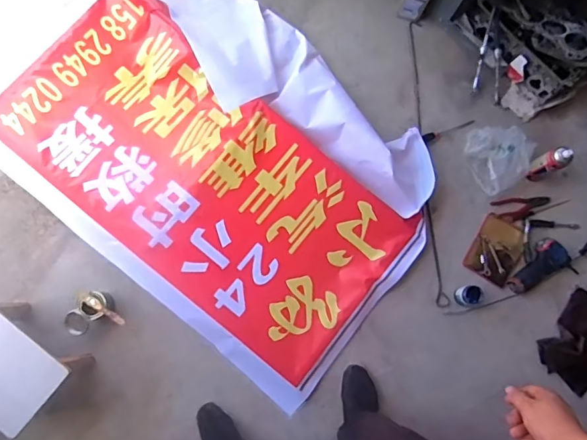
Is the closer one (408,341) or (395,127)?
(408,341)

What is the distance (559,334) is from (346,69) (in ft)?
3.492

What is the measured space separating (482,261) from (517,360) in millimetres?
303

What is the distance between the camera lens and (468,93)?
1.514 meters

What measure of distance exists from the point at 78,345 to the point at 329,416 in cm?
74.4

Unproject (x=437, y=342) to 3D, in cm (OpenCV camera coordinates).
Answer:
(42.0, 36.0, 132.8)

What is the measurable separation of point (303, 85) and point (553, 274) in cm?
95.3

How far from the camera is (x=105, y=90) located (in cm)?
132.1

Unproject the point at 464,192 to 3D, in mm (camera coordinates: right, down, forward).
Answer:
(547, -87, 1464)

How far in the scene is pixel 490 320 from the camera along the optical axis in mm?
1360

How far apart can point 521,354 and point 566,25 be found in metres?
1.004

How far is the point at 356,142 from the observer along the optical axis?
136.5cm

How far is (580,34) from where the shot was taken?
139.4cm

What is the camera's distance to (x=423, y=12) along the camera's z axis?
5.022 ft

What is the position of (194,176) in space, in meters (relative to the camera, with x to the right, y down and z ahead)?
(-0.288, -0.125, 1.311)

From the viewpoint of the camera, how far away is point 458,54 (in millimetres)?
1506

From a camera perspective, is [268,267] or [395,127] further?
[395,127]

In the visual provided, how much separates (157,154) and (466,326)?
1039 mm

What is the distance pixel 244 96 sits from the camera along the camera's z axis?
1358 millimetres

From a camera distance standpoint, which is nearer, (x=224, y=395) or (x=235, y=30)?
(x=224, y=395)

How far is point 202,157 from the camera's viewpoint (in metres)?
1.325
